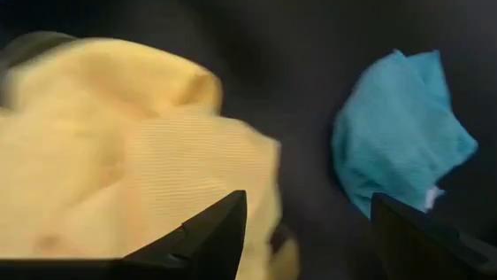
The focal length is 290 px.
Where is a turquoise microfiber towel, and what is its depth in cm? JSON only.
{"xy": [401, 140], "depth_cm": 28.2}
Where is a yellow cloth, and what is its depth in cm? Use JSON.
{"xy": [125, 155], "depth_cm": 18.4}
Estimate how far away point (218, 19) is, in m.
0.340
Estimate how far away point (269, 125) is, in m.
0.325
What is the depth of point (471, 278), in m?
0.058
